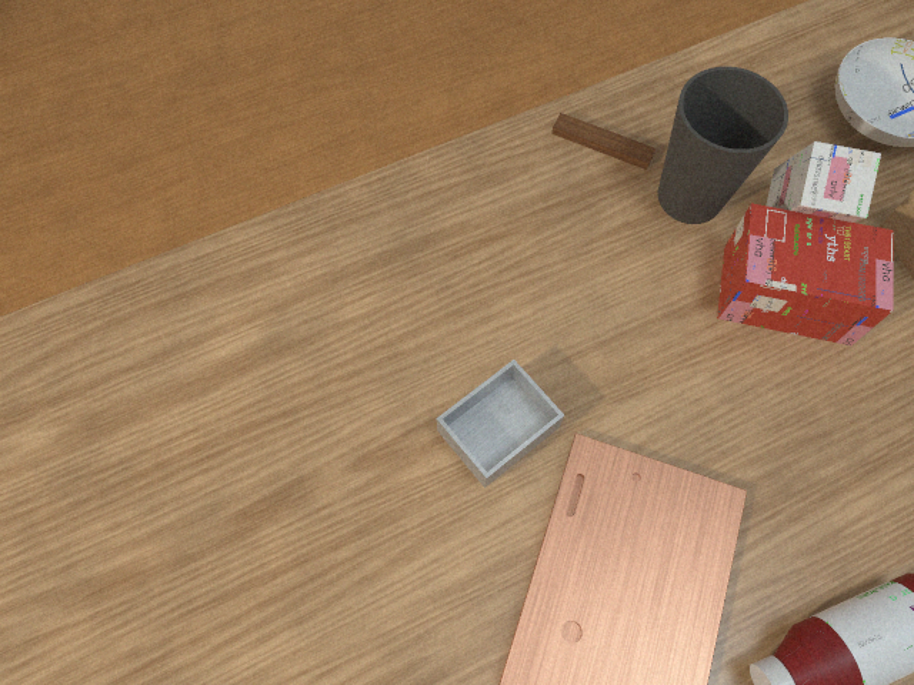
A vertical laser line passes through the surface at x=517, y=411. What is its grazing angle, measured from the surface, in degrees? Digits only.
90
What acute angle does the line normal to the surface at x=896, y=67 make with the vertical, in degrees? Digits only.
44
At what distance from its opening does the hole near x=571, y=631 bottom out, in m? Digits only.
0.005
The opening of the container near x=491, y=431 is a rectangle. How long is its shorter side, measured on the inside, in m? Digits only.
0.048
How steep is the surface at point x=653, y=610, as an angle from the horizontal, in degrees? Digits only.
0
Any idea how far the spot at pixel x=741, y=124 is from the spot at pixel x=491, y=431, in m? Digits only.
0.303
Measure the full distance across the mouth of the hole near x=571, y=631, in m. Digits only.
0.014
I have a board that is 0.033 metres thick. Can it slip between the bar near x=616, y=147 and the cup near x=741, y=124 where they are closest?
no
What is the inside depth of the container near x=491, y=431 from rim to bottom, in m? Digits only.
0.026
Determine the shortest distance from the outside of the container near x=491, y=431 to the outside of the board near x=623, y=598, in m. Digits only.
0.012
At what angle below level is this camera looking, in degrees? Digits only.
66
